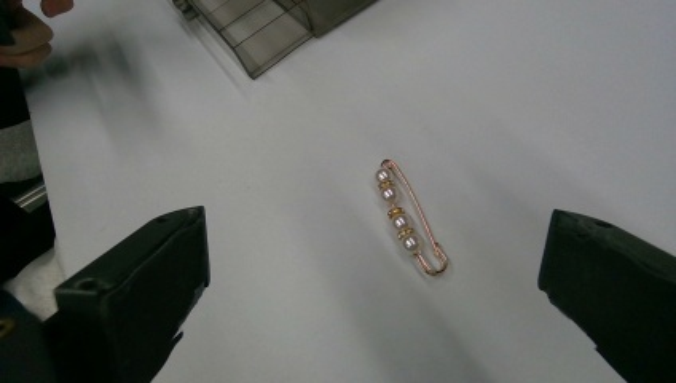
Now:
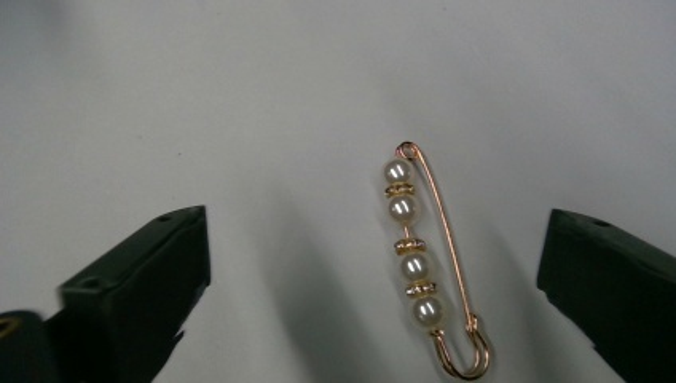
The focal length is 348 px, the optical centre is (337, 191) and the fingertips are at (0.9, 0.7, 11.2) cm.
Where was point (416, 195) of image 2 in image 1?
[396, 186]
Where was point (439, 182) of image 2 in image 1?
[407, 178]
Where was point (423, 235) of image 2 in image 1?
[402, 206]
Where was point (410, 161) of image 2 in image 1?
[390, 169]
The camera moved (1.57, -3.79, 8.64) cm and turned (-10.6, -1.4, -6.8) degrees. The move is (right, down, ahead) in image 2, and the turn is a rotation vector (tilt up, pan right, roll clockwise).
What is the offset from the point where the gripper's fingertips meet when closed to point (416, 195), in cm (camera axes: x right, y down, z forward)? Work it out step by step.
Same point in image 1: (396, 186)
Lens distortion: small
Corrected for the turn = (396, 186) rotated by (10.6, 1.4, 6.8) degrees = (410, 128)
Shift in y = 128 - 195 = -67 px
Pixels from centre = 128 - 191 = -63 px
Depth = (focal length × move down - pixels from centre × move ahead) / shift = (348 × (-3.79) - (-63) × 8.64) / (-67) = (-1318.92 - (-544.32)) / (-67) = -774.6 / (-67) = 11.6 cm
Right of the camera = (x - centre x) × depth / focal length = (416 - 337) × 11.6 / 348 = 2.6 cm
Down from the camera = (y - centre y) × depth / focal length = (195 - 191) × 11.6 / 348 = 0.1 cm
Offset = (right, down, depth) - fingertips = (2.6, 0.1, 11.6) - (0.9, 0.7, 11.2) = (1.7, -0.6, 0.4) cm
Would closing now pinch that exact spot? yes
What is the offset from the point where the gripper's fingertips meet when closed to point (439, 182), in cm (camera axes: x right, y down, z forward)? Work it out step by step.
Same point in image 1: (407, 178)
Lens distortion: small
Corrected for the turn = (407, 178) rotated by (10.6, 1.4, 6.8) degrees = (423, 121)
Shift in y = 121 - 182 = -61 px
Pixels from centre = 121 - 191 = -70 px
Depth = (focal length × move down - pixels from centre × move ahead) / shift = (348 × (-3.79) - (-70) × 8.64) / (-61) = (-1318.92 - (-604.8)) / (-61) = -714.12 / (-61) = 11.7 cm
Right of the camera = (x - centre x) × depth / focal length = (439 - 337) × 11.7 / 348 = 3.4 cm
Down from the camera = (y - centre y) × depth / focal length = (182 - 191) × 11.7 / 348 = -0.3 cm
Offset = (right, down, depth) - fingertips = (3.4, -0.3, 11.7) - (0.9, 0.7, 11.2) = (2.5, -1.0, 0.5) cm
Would closing now pinch that exact spot? maybe
